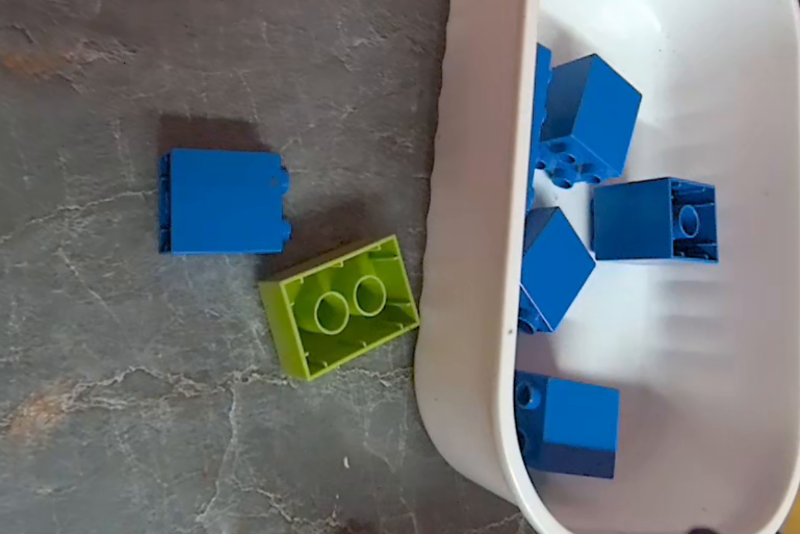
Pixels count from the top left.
With the camera unmoved, the horizontal direction the blue brick at pixel (221, 210) must move in to be centred is right.
In image terms, the vertical direction the green brick at pixel (338, 305) must move to reach the blue brick at pixel (221, 210) is up.
